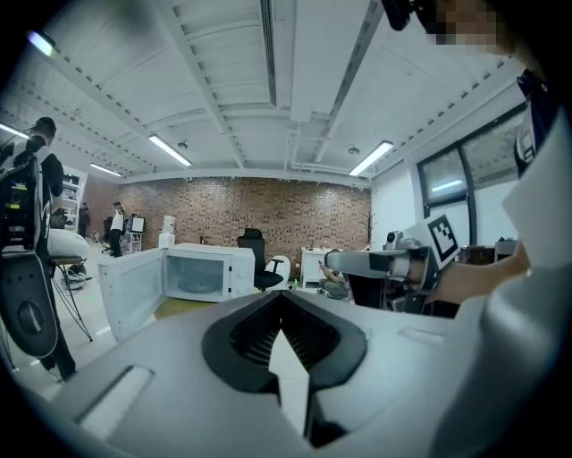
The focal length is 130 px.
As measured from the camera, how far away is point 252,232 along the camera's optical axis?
2.170 metres

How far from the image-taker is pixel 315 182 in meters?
3.310

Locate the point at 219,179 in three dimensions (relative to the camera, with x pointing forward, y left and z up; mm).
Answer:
(3271, 1695, 1289)

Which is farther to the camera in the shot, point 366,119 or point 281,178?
point 281,178

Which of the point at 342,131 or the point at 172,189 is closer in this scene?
the point at 342,131

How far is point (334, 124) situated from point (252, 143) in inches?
67.13

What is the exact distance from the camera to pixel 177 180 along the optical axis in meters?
3.244

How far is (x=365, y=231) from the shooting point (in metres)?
3.234

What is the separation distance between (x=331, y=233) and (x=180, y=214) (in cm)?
401.5

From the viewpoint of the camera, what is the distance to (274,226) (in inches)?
126.70

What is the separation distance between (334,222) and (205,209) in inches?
130.88

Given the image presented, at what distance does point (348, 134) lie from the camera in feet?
6.745

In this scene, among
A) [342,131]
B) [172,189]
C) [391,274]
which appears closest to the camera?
[391,274]

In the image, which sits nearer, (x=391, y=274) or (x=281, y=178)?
(x=391, y=274)

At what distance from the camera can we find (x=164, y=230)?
2.798 meters

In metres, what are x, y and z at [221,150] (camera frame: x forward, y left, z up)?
(2.786, 1.476, 1.835)

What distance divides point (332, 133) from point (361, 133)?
24.66 inches

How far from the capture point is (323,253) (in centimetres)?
283.6

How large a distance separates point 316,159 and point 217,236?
9.769 feet

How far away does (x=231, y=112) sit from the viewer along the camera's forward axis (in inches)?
66.93

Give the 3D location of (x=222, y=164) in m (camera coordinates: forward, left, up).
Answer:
(3.272, 1.658, 1.727)

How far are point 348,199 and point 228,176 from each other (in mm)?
3188

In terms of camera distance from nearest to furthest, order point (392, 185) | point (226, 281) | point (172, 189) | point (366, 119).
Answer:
point (226, 281)
point (366, 119)
point (392, 185)
point (172, 189)
